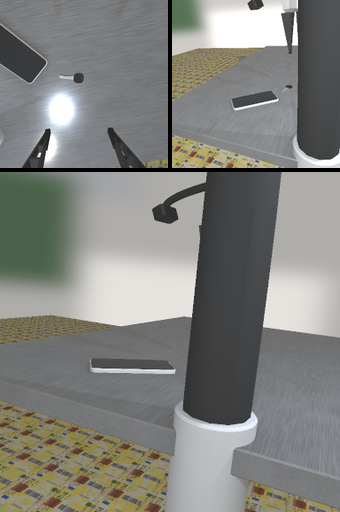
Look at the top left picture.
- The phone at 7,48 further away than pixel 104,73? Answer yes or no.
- no
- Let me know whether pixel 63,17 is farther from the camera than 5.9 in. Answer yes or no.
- yes
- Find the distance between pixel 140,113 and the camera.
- 0.342 m
